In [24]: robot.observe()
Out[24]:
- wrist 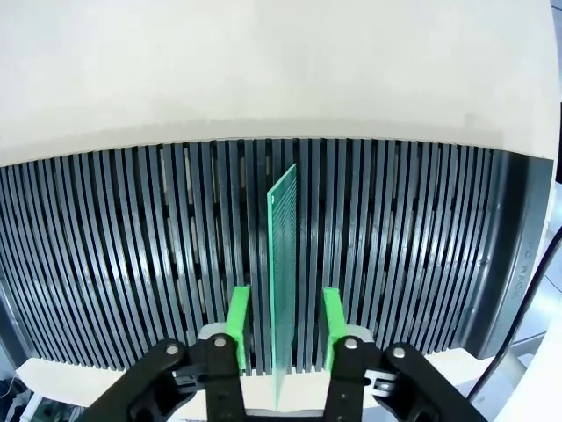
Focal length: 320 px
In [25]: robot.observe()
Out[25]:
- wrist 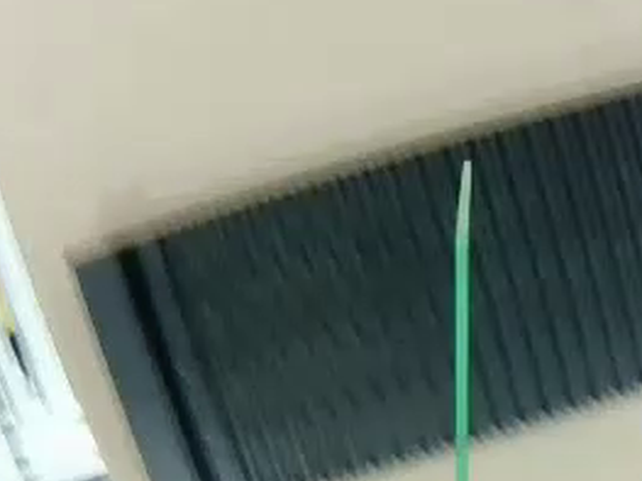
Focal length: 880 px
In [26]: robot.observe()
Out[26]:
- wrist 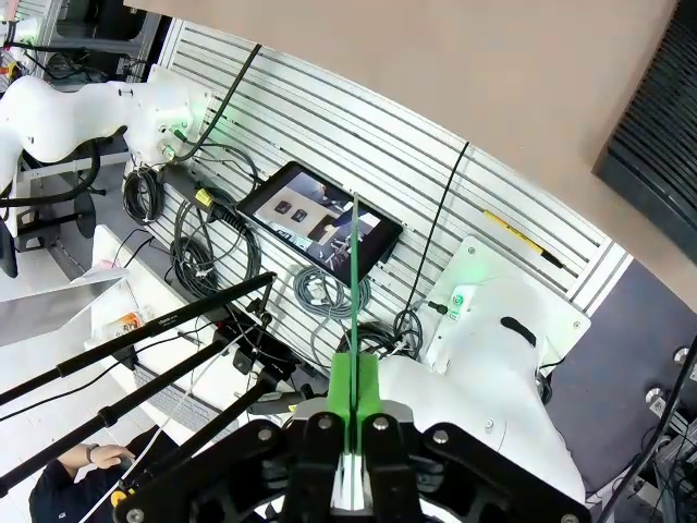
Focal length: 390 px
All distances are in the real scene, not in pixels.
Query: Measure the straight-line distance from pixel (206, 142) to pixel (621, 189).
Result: 74.6 centimeters
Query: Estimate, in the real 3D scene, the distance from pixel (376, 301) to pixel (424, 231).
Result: 15.8 centimeters
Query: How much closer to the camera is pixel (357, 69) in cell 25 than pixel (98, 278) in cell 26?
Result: 24.0 centimeters
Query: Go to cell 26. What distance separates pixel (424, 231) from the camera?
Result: 62.5 centimeters
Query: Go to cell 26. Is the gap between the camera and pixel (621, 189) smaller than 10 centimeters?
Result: no
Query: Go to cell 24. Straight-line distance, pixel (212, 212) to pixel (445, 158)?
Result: 15.4 centimeters
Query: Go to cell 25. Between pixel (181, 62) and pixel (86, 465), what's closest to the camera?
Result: pixel (181, 62)
